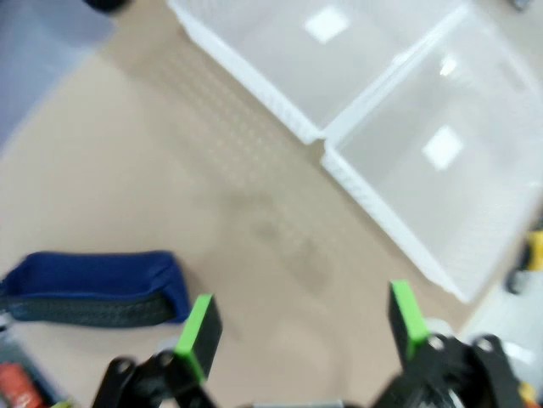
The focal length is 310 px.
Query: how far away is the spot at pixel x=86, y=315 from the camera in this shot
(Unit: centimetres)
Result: 21.1 centimetres
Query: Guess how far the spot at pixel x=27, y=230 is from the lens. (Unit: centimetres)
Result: 29.6 centimetres
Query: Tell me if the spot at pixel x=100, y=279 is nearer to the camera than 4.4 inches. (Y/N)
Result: N
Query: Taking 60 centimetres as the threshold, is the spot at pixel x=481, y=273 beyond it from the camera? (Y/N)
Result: N
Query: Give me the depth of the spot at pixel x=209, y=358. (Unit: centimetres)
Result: 11.9 centimetres
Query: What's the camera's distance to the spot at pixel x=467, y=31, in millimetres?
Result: 294 millimetres
